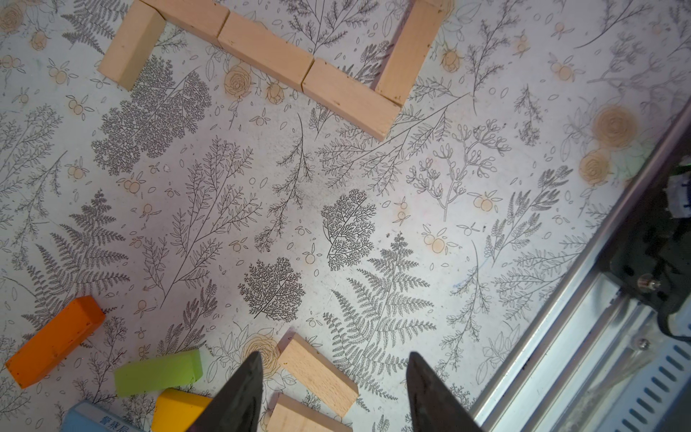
Measured from the camera, the green block @ (176,369) is 9in away.
For the fingers to line up with the skewed tan block @ (140,30), the hand should shift 7in left.
The lateral move that lines the hand up with the green block @ (176,369) is 6in left.
In the gripper's forward direction, the gap from the tips to the skewed tan block @ (140,30) measures 8in.
According to the wrist camera, the skewed tan block @ (140,30) sits relative to the claw's center line at 5in up.
